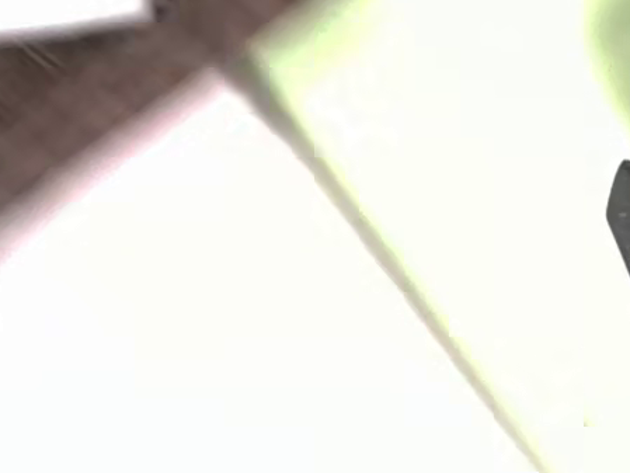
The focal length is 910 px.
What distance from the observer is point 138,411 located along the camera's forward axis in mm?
295

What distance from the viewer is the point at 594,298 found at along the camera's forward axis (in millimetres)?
326

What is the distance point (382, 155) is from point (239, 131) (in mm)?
50

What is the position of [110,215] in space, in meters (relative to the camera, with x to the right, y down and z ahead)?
(-0.070, -0.007, 0.300)

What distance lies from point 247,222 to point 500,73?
105 mm

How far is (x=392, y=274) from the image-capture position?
0.314 metres

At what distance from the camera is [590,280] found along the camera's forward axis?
326 mm

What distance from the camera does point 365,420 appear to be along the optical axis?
30.8cm

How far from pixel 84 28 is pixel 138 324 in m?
0.099

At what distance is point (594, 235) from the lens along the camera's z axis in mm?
328

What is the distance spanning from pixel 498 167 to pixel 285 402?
0.362ft

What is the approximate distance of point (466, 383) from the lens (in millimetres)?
315

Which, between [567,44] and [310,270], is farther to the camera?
[567,44]

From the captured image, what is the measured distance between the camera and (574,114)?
13.06 inches

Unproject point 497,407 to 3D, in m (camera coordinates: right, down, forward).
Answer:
(0.061, 0.058, 0.316)

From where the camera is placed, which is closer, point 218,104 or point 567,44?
point 218,104

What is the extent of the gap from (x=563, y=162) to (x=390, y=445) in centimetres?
11.6

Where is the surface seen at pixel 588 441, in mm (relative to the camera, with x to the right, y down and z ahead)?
(92, 70, 320)

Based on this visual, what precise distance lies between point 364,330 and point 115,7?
0.136 meters

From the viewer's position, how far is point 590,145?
1.087ft
